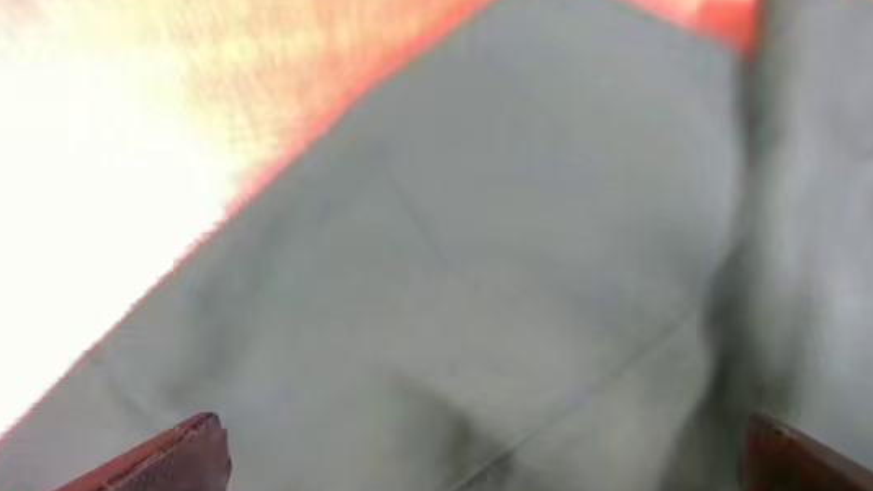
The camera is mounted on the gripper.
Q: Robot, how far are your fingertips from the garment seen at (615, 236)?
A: 129 millimeters
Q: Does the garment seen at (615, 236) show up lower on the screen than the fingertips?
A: no
